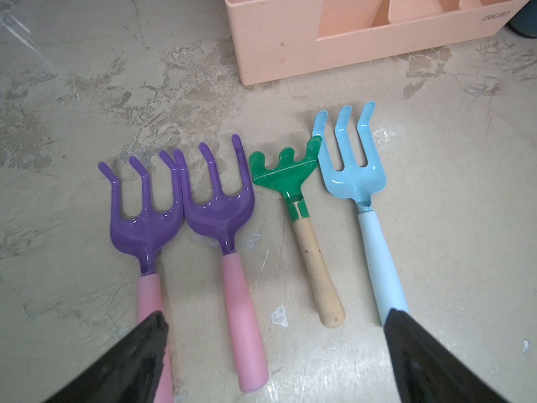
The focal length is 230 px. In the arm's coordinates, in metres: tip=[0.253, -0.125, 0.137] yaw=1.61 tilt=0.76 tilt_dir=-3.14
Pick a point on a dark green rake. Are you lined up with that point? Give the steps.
Dark green rake: at (284, 171)
Spot straight below the gripper: (277, 292)
Error right in the picture ≈ 0.008 m
Error up in the picture ≈ 0.112 m
Picture right, in the arm's axes = (cos(yaw), sin(yaw)) = (cos(1.61), sin(1.61)) = (-0.039, 0.999)
Picture up, in the arm's axes = (-sin(yaw), cos(yaw)) = (-0.999, -0.039)
Move = error right × picture right + error up × picture up = 0.008 × (-0.039, 0.999) + 0.112 × (-0.999, -0.039) = (-0.112, 0.004) m
New position = tip + move = (0.253, -0.125) + (-0.112, 0.004) = (0.141, -0.121) m
Length of the move = √((-0.112)² + 0.004²) = 0.112 m
Lined up (within 0.02 m)? 0.112 ≥ 0.02, so no
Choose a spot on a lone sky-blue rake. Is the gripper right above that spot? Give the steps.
Lone sky-blue rake: at (351, 171)
Spot straight below the gripper: (277, 292)
Error right in the picture ≈ 0.078 m
Error up in the picture ≈ 0.112 m
Picture right, in the arm's axes = (cos(yaw), sin(yaw)) = (cos(1.61), sin(1.61)) = (-0.039, 0.999)
Picture up, in the arm's axes = (-sin(yaw), cos(yaw)) = (-0.999, -0.039)
Move = error right × picture right + error up × picture up = 0.078 × (-0.039, 0.999) + 0.112 × (-0.999, -0.039) = (-0.115, 0.074) m
New position = tip + move = (0.253, -0.125) + (-0.115, 0.074) = (0.138, -0.051) m
Length of the move = √((-0.115)² + 0.074²) = 0.137 m
Lined up (within 0.02 m)? 0.137 ≥ 0.02, so no
